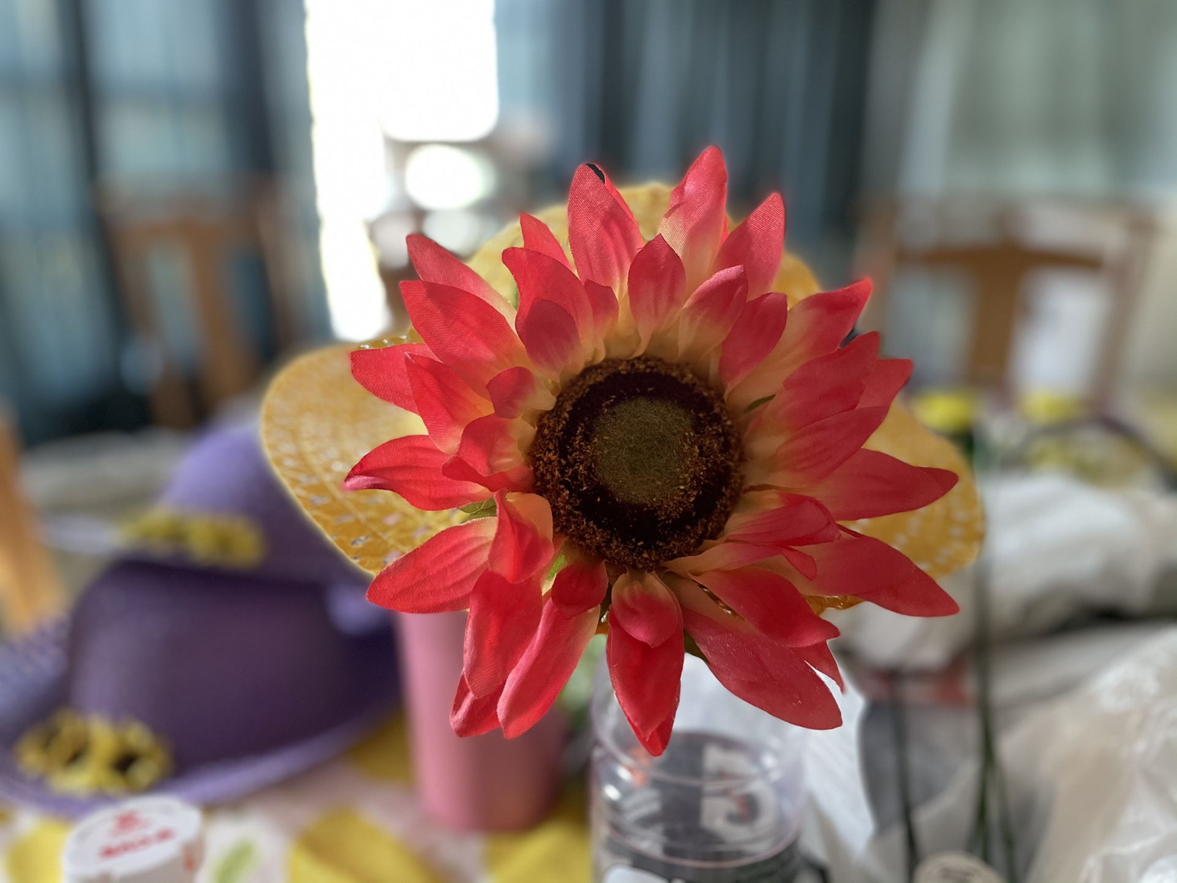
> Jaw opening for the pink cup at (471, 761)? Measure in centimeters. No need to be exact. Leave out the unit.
8
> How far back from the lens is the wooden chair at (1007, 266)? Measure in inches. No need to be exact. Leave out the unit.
69
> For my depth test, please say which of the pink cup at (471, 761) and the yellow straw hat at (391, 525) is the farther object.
pink cup
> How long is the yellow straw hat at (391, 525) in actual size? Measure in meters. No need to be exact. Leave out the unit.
0.30
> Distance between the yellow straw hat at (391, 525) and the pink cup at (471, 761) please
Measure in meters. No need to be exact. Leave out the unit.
0.19
